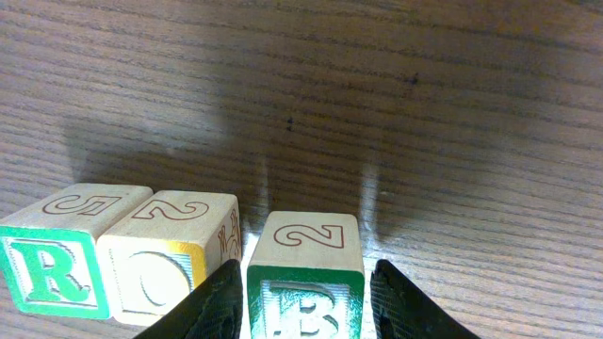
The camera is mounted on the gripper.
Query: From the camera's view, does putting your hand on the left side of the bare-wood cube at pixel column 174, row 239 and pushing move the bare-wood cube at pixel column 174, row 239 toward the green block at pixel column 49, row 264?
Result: no
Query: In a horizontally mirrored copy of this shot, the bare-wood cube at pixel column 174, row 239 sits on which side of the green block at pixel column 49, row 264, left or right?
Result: left
